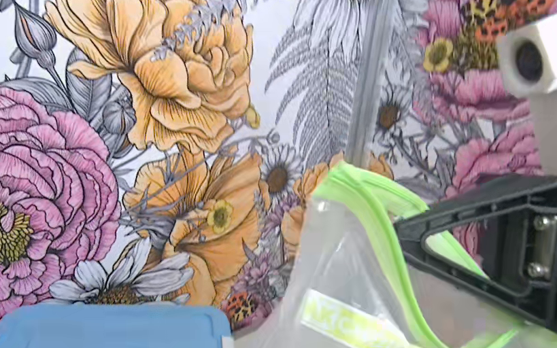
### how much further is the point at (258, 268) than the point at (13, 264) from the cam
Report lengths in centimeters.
Looks like 33 cm.

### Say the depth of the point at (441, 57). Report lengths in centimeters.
Roughly 89 cm from the viewpoint.

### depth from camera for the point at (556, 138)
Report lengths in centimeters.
24 cm, roughly.

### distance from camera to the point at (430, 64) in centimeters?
I'd estimate 90 cm.

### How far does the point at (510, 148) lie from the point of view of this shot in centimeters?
81 cm from the camera.

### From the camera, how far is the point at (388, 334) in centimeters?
Estimated at 21 cm.

